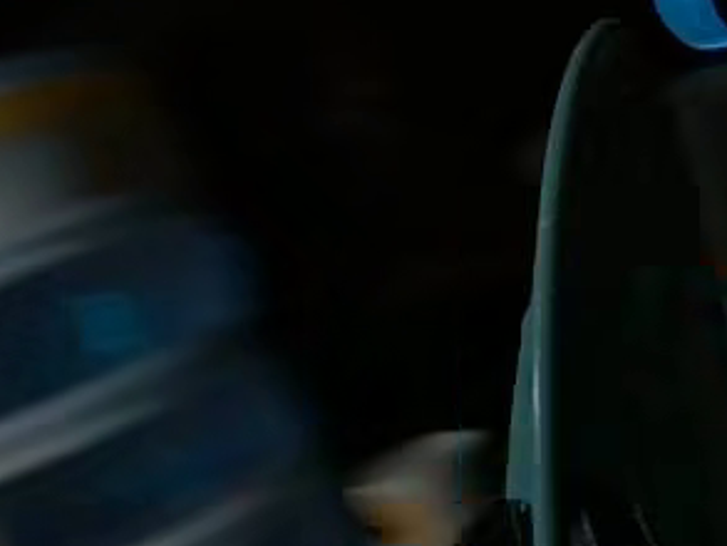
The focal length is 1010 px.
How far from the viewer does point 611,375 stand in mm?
133

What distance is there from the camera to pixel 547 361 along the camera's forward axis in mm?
110

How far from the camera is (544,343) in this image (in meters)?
0.111

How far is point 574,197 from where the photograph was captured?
0.127 m
